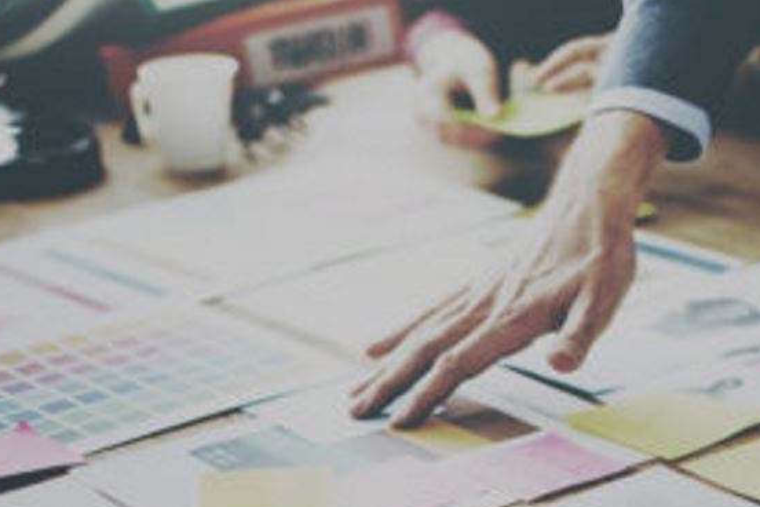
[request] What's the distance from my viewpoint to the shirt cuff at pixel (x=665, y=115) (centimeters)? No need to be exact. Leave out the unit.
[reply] 179
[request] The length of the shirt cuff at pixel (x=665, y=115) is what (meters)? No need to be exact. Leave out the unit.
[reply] 0.08
